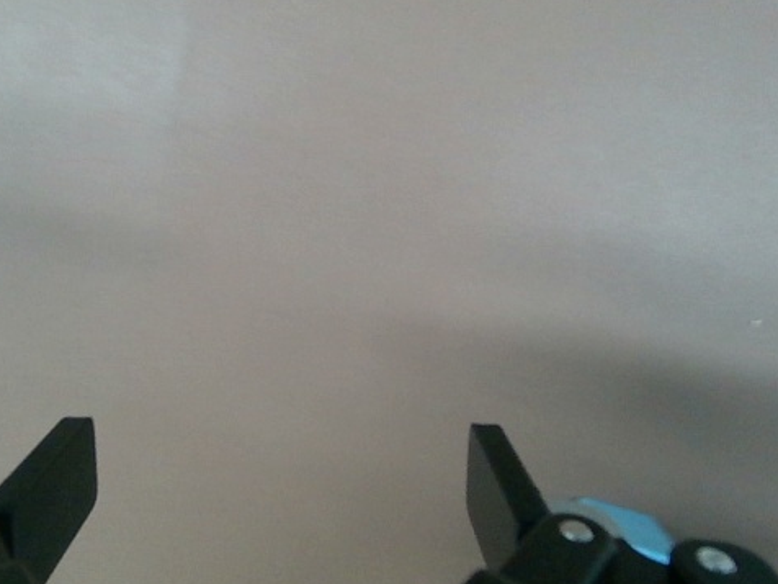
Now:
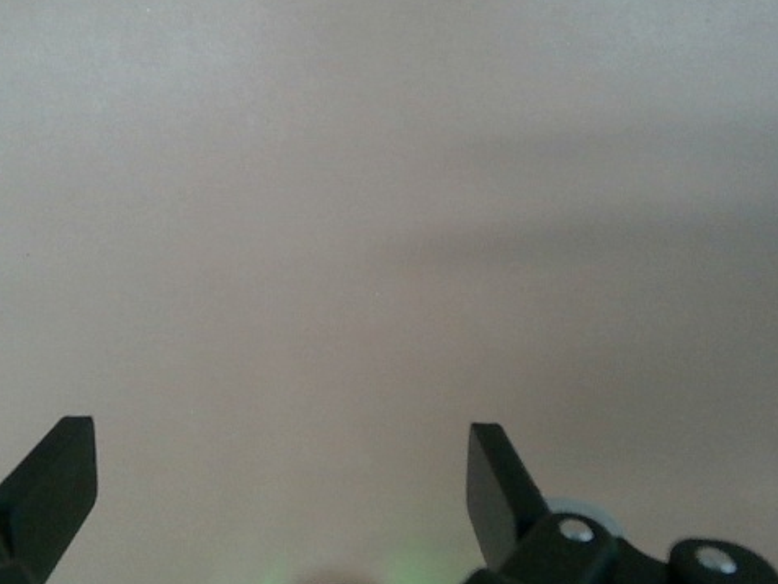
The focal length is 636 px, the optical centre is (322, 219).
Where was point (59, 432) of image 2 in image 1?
on the gripper
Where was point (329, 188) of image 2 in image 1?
[49, 291]
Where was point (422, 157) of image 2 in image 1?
[160, 291]
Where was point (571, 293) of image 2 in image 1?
[287, 499]
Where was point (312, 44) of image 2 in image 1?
[74, 128]
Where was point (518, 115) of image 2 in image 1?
[279, 280]
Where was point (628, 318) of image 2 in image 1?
[345, 548]
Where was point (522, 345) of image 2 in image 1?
[217, 539]
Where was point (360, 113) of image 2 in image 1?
[105, 220]
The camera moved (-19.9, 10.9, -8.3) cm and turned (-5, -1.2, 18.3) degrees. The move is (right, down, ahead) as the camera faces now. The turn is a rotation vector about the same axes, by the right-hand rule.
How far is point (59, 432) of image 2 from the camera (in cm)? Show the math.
Same point in image 1: it moves with the camera, so can't triangulate
Estimated depth: about 13.7 cm
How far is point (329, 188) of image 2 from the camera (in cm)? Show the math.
Same point in image 1: (49, 291)
Lens distortion: small
With the camera's turn undone = (49, 291) rotated by (5, 1.2, -18.3) degrees = (94, 314)
Disparity in x = 94 - 329 = -235 px
Pixels from centre = 94 - 322 = -228 px
Depth = (focal length * move right - pixels from centre * move ahead) / disparity = (636 * (-19.9) - (-228) * (-8.3)) / (-235) = (-12656.4 - 1892.4) / (-235) = -14548.8 / (-235) = 61.9 cm
